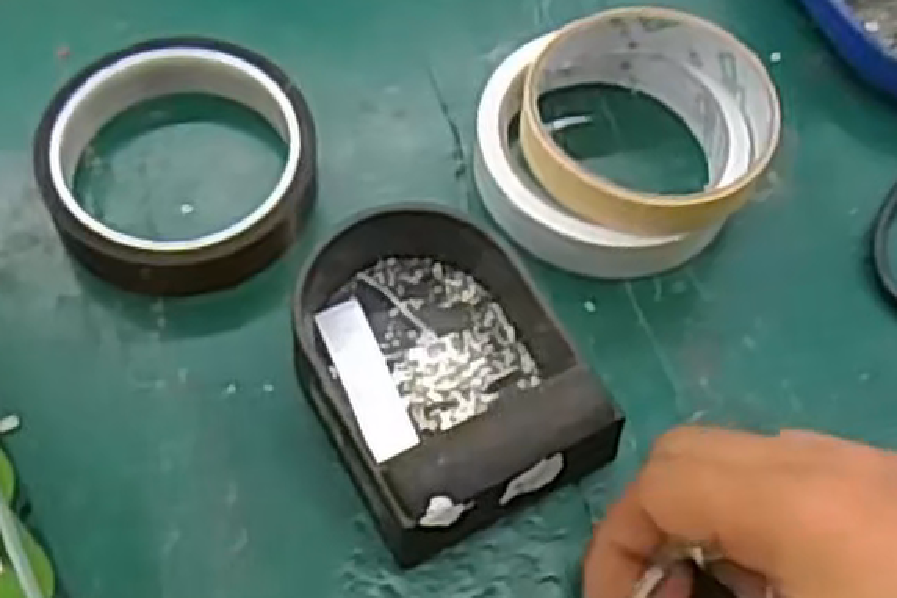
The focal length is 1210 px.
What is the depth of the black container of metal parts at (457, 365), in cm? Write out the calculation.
Edges: (360, 216), (519, 507)
Actual span ≈ 10.2 cm
Span in pixels = √((519 − 360)² + (507 − 216)²) = 332 px
Distance from the camera = focal length × actual span ÷ span in pixels = 1210 × 10.2 ÷ 332 = 37.2 cm
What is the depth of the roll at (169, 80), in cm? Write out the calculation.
Edges: (33, 165), (317, 165)
Actual span ≈ 9.7 cm
Span in pixels = 317 − 33 = 284 px
Distance from the camera = focal length × actual span ÷ span in pixels = 1210 × 9.7 ÷ 284 = 41.3 cm
